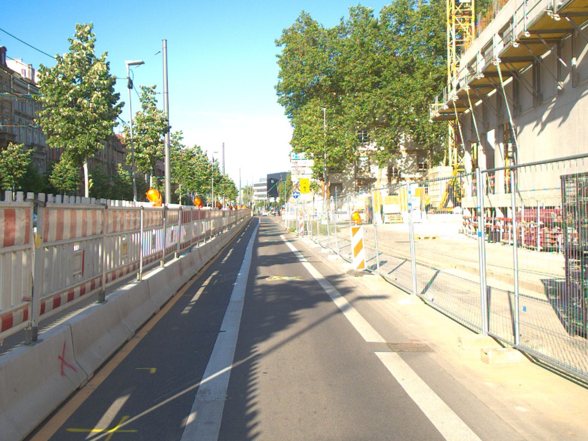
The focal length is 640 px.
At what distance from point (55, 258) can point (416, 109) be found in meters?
67.9

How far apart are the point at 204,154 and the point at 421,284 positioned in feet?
117

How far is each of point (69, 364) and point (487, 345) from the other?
4389 millimetres

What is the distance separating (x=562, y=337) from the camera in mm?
7881

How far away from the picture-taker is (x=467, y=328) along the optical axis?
867 cm

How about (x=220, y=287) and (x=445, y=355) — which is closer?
(x=445, y=355)

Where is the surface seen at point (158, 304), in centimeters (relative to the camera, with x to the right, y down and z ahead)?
(-208, 123, 971)

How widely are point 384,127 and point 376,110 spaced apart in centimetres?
651

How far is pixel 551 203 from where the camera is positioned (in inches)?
242

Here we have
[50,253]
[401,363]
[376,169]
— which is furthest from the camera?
[376,169]

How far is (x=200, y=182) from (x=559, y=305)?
129 feet

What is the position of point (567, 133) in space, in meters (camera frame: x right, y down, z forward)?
(10.49, -3.18, 24.54)

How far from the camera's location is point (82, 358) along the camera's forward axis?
5.78 m

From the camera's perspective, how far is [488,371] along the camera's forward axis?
6.45 metres

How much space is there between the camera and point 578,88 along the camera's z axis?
23.4 m

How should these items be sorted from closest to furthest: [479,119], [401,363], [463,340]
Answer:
1. [401,363]
2. [463,340]
3. [479,119]

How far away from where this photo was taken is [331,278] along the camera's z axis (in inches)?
595

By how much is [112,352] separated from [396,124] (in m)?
59.9

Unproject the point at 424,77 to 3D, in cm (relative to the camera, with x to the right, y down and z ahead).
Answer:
(1377, -1434, 6705)

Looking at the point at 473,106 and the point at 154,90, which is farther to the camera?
the point at 473,106

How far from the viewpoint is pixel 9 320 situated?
4316mm

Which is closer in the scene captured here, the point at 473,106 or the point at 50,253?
the point at 50,253

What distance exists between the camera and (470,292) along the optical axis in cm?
1187
